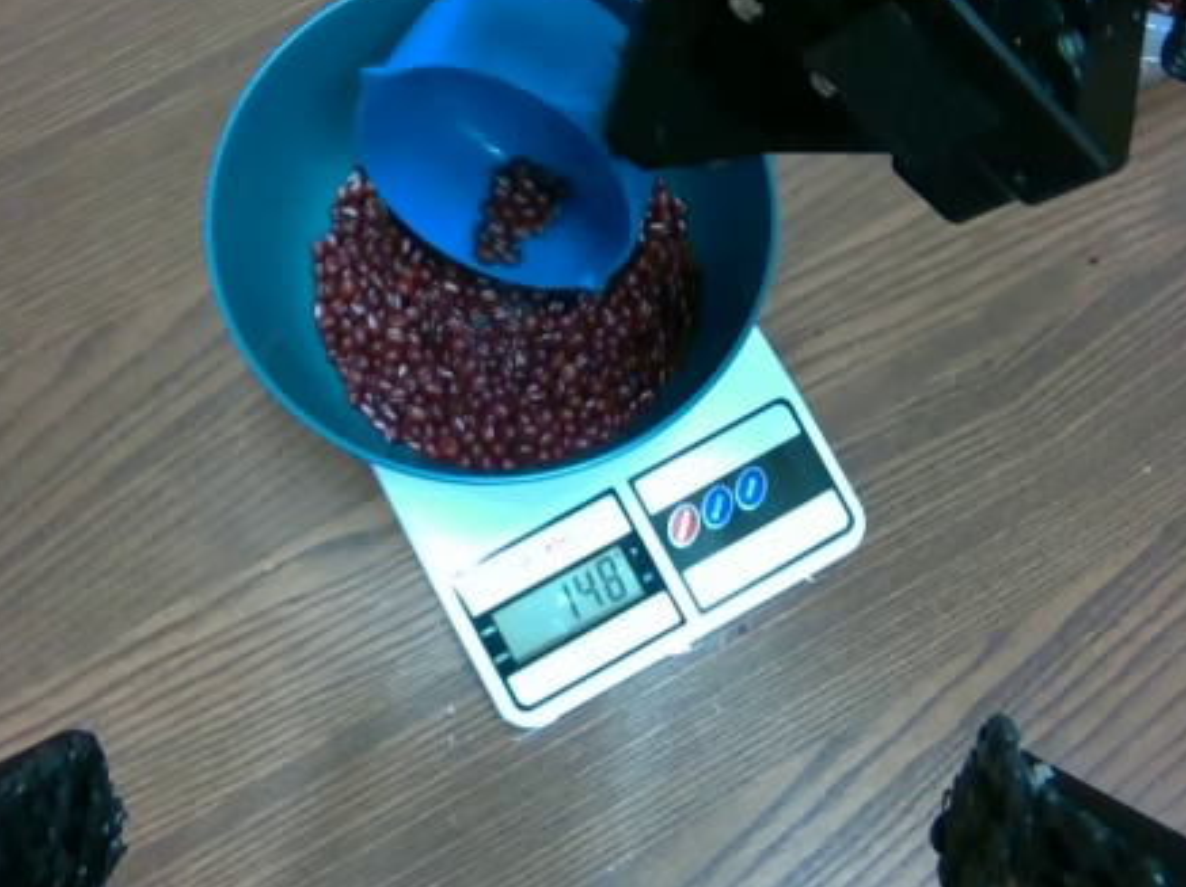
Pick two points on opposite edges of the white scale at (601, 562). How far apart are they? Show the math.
Actual size ≈ 15.3 cm
Opposite edges: (442, 606), (809, 417)
Size in pixels = √((809 - 442)² + (606 - 417)²) = 413 px
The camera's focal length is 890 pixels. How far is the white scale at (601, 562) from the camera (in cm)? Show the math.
Distance from the camera = focal length × actual size / size in pixels = 890 × 15.3 / 413 = 33.0 cm
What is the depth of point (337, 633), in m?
0.332
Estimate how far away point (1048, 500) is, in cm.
34.4
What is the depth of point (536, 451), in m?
0.294
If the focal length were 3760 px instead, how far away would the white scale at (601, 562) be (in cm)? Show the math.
Distance from the camera = focal length × actual size / size in pixels = 3760 × 15.3 / 413 = 139.3 cm
